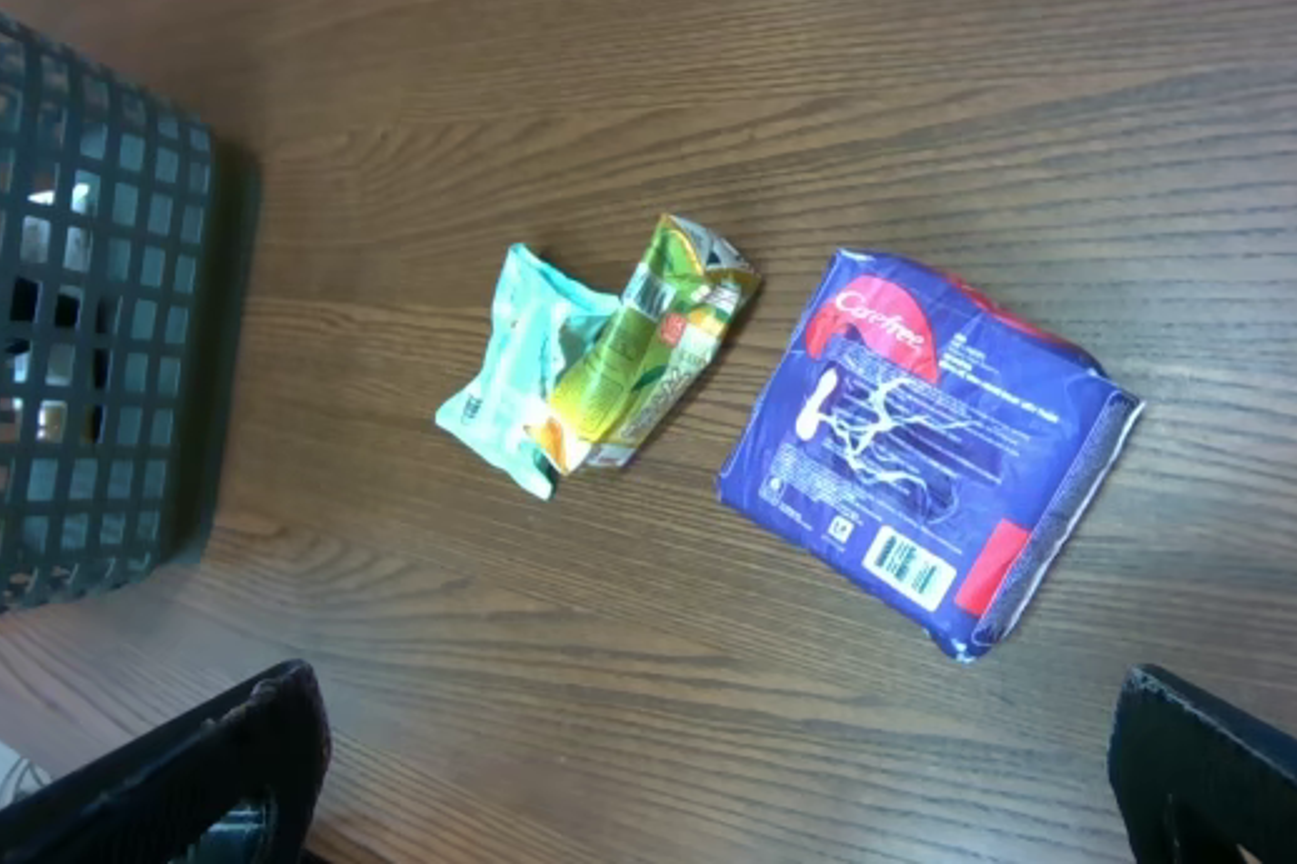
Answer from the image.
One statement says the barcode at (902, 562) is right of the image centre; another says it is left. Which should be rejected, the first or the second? the second
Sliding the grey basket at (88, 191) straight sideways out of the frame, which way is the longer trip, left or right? right
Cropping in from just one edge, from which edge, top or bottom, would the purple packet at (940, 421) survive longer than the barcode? bottom
